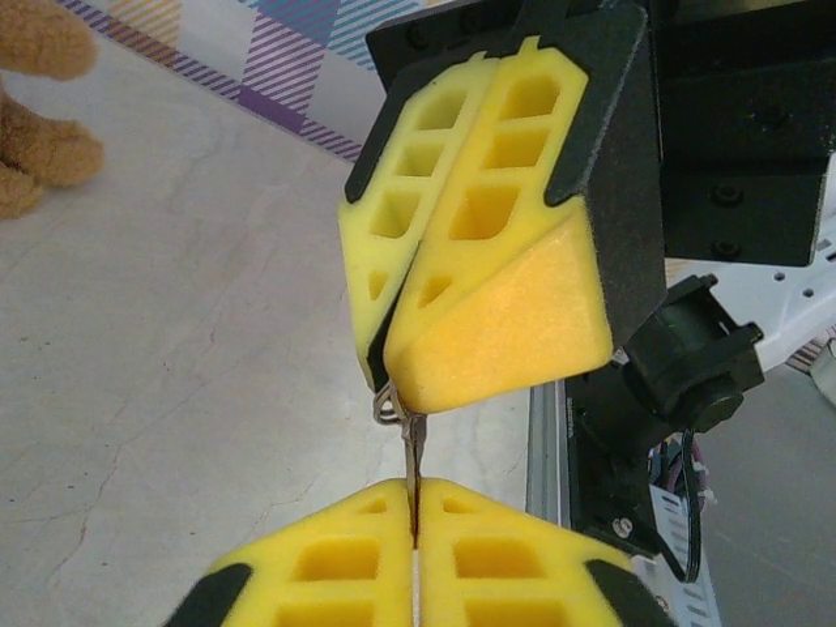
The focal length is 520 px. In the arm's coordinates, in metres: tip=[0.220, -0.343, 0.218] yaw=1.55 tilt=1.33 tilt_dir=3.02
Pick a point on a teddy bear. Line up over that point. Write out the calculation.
Teddy bear: pixel (45, 42)
Spot straight below the gripper: below the picture
Gap right in the picture ≈ -0.206 m
Gap up in the picture ≈ 0.291 m
Picture right, in the arm's axes = (cos(yaw), sin(yaw)) = (cos(1.55), sin(1.55)) = (0.021, 1.000)
Picture up, in the arm's axes = (-sin(yaw), cos(yaw)) = (-1.000, 0.021)
Move = gap right * picture right + gap up * picture up = -0.206 * (0.021, 1.000) + 0.291 * (-1.000, 0.021) = (-0.295, -0.200) m
Goal = tip + move = (0.220, -0.343) + (-0.295, -0.200) = (-0.075, -0.543) m
Length of the move = sqrt((-0.295)^2 + (-0.200)^2) = 0.356 m
Lined up before moving (within 0.02 m)? 0.356 >= 0.02, so no
